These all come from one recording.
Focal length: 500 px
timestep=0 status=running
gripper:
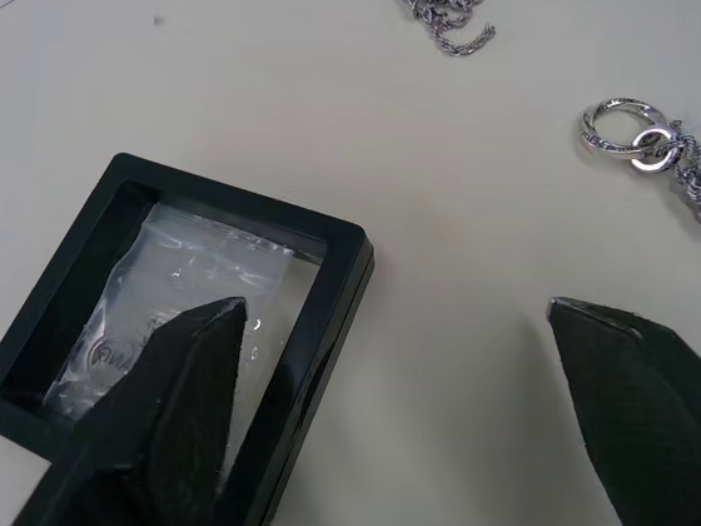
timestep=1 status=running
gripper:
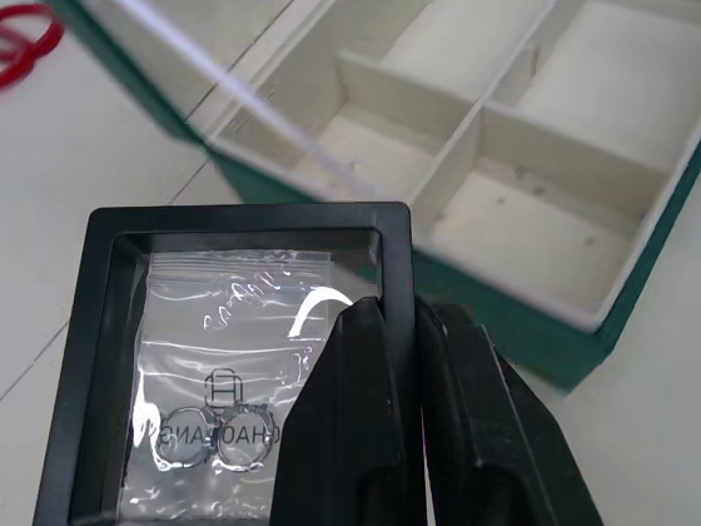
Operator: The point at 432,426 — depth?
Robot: 7.6 centimeters
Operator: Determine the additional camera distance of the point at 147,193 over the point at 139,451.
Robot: 17.8 centimeters
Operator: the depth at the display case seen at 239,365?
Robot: 10.1 centimeters
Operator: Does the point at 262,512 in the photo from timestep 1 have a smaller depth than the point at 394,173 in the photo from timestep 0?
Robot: yep
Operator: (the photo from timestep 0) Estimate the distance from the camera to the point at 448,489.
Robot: 9.7 centimeters
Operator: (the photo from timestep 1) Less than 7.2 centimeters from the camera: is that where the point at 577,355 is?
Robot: nope
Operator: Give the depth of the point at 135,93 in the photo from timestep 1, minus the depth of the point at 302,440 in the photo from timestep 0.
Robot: 7.2 centimeters
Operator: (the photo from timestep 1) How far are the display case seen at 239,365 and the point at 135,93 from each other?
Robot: 12.4 centimeters
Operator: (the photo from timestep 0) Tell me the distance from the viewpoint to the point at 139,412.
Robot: 6.1 centimeters
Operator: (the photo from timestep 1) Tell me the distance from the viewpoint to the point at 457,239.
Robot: 22.0 centimeters
